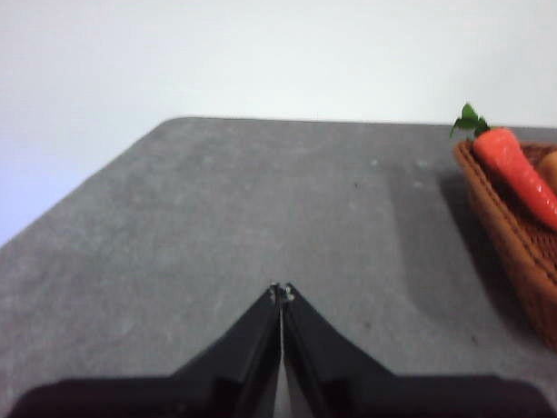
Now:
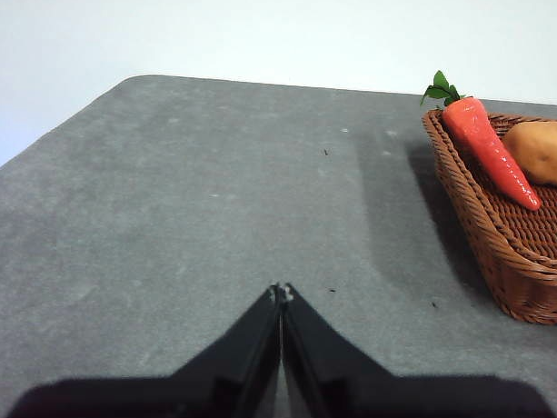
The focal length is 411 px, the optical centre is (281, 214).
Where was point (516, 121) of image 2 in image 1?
[550, 150]
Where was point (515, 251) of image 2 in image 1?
[556, 283]
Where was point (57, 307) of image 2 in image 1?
[102, 343]
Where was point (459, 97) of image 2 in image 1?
[489, 128]
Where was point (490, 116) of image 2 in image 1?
[522, 146]
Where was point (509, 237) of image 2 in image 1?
[549, 269]
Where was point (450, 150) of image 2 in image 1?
[482, 181]
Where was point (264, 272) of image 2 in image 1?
hidden
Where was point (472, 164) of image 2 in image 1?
[506, 194]
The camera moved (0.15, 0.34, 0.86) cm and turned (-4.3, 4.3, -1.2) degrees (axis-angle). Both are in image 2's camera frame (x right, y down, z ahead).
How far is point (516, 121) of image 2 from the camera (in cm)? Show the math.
In image 1: (550, 150)
Lens distortion: small
Without the rotation = (550, 150) rotated by (4.3, -4.3, 1.2) degrees = (513, 127)
Parallax in y = 127 - 121 = 6 px, too small to triangulate
Depth: about 46.6 cm
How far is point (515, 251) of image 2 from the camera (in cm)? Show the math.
In image 1: (556, 283)
Lens distortion: small
Without the rotation = (556, 283) rotated by (4.3, -4.3, 1.2) degrees = (510, 254)
Parallax in x = 510 - 515 = -5 px, too small to triangulate
Depth: about 25.4 cm
